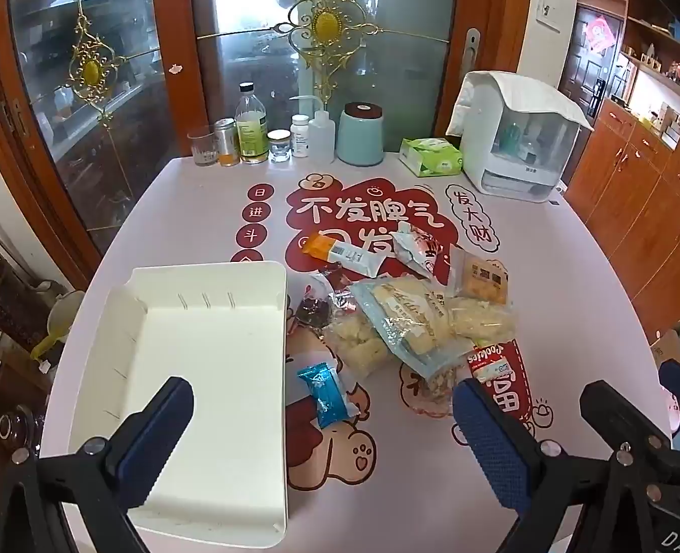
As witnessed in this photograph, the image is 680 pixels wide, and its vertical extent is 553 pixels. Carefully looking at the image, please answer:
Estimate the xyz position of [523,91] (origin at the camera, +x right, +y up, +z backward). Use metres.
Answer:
(0.386, 0.386, -0.476)

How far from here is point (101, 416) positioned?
26.5 centimetres

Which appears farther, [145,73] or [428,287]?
[145,73]

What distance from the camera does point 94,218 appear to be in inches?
35.34

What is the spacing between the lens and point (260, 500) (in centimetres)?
26.7

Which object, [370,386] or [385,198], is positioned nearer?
[370,386]

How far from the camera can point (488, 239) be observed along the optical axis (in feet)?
1.88

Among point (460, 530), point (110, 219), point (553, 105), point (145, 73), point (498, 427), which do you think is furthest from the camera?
point (110, 219)

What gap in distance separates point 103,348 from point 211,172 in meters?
0.51

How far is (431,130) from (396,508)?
850 mm

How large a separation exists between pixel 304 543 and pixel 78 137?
115.3 centimetres

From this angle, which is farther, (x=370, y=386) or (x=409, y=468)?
(x=370, y=386)

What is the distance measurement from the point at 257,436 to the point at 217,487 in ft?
0.26

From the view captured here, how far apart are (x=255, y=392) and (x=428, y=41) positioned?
81.8 cm

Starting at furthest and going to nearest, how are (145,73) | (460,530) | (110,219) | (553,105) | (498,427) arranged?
(110,219) > (145,73) > (553,105) > (460,530) > (498,427)

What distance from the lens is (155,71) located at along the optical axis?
1.877 feet

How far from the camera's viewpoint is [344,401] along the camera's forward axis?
1.112 ft

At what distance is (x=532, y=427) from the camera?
334mm

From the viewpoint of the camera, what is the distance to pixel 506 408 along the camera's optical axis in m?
0.35

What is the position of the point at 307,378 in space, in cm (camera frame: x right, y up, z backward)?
(-3.8, -12.1, -35.4)

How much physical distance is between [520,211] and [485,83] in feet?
1.03

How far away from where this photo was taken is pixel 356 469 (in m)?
0.30

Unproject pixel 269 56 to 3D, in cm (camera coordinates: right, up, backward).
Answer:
(-15.5, 52.4, -58.8)
